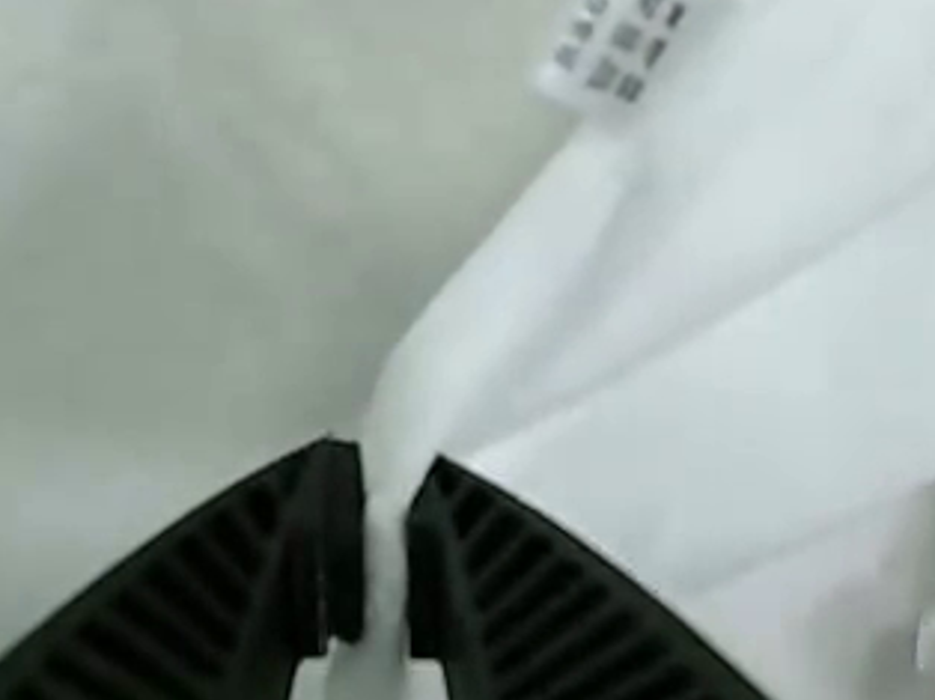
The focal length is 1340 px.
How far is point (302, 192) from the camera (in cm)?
16.9
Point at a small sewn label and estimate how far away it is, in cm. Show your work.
Position in the image: (641, 10)
Endpoints: (573, 2), (673, 62)
Size in the image = √((673 − 573)² + (62 − 2)²) = 117 px
Real size ≈ 1.4 cm
Depth = focal length × real size ÷ size in the image = 1340 × 1.4 ÷ 117 = 16.0 cm
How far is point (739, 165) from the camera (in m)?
0.16
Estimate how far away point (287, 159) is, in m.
0.17
